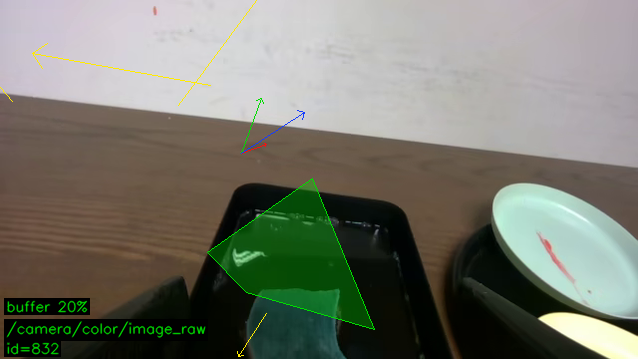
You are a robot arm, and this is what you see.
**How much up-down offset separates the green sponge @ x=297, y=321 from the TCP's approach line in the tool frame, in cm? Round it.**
down by 14 centimeters

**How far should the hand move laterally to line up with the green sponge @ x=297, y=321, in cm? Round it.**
left by 2 centimeters

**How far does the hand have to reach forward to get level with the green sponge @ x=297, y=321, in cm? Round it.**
11 centimeters

